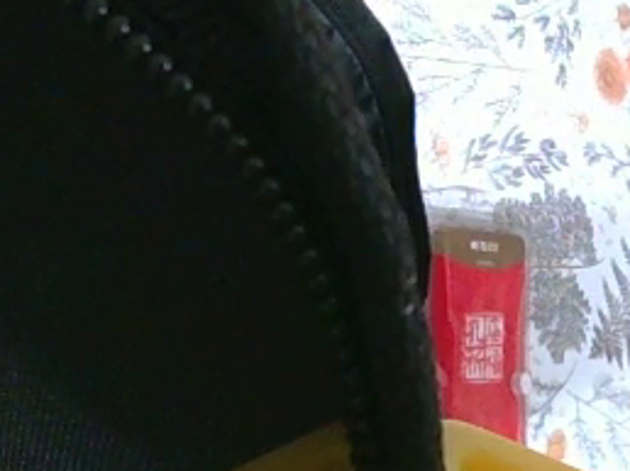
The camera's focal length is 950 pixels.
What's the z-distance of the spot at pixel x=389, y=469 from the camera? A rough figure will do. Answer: 6 cm
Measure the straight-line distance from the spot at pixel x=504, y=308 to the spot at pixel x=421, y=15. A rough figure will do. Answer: 17 cm
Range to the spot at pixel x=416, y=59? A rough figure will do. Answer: 50 cm
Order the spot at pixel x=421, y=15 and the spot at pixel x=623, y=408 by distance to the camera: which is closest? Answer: The spot at pixel x=421, y=15
